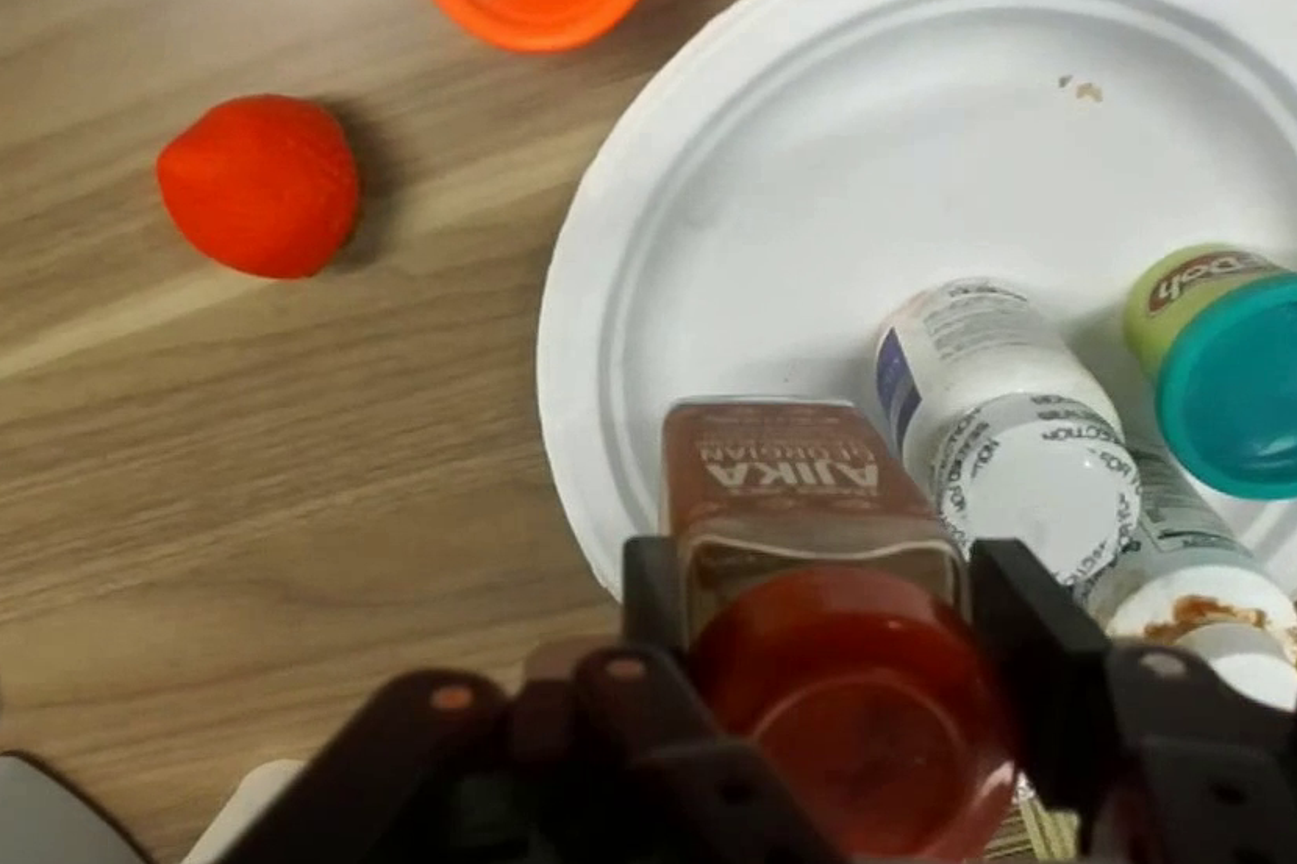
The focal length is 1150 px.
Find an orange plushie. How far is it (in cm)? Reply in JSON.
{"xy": [257, 169], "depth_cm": 25.9}
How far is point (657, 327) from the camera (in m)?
0.304
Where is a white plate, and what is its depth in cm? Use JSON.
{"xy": [868, 150], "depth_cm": 28.4}
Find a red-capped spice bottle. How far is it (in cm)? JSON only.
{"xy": [839, 674], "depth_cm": 14.0}
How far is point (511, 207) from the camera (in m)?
0.300
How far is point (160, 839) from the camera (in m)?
0.407
